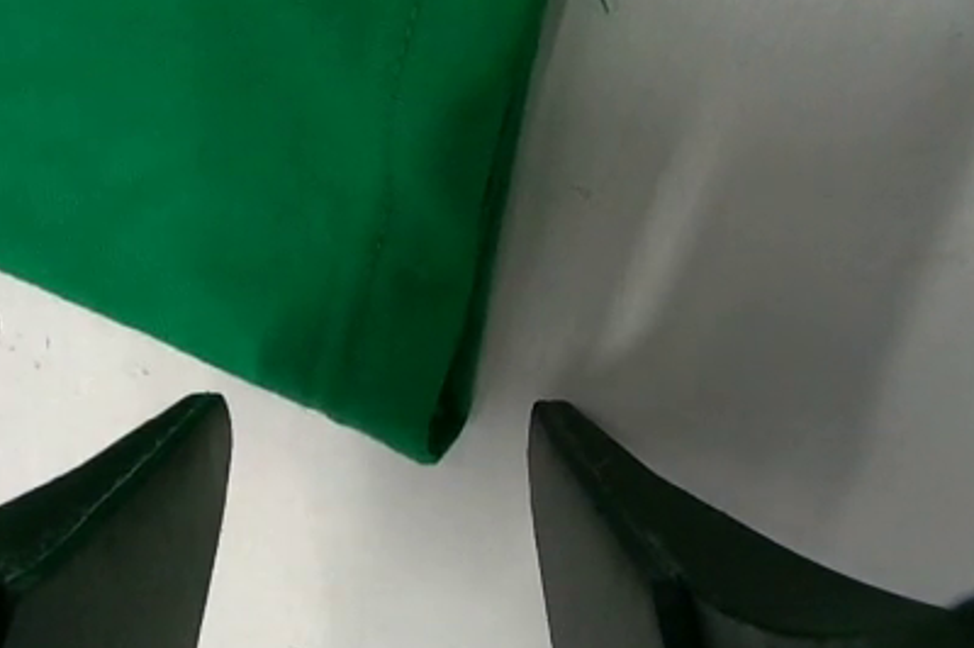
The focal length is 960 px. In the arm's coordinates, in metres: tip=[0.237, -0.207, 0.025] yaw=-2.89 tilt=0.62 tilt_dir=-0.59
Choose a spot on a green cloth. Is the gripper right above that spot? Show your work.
Green cloth: at (144, 1)
Going straight down, the gripper lands at: (387, 407)
Offset right in the image ~ -0.043 m
Offset up in the image ~ 0.059 m
Image right, in the arm's axes = (cos(yaw), sin(yaw)) = (cos(-2.89), sin(-2.89)) = (-0.969, -0.249)
Image up, in the arm's axes = (-sin(yaw), cos(yaw)) = (0.249, -0.969)
Move = offset right * image right + offset up * image up = -0.043 * (-0.969, -0.249) + 0.059 * (0.249, -0.969) = (0.056, -0.046) m
Goal = tip + move = (0.237, -0.207) + (0.056, -0.046) = (0.293, -0.253) m
Length of the move = sqrt(0.056**2 + (-0.046)**2) = 0.072 m
Lined up (within 0.02 m)? 0.072 >= 0.02, so no
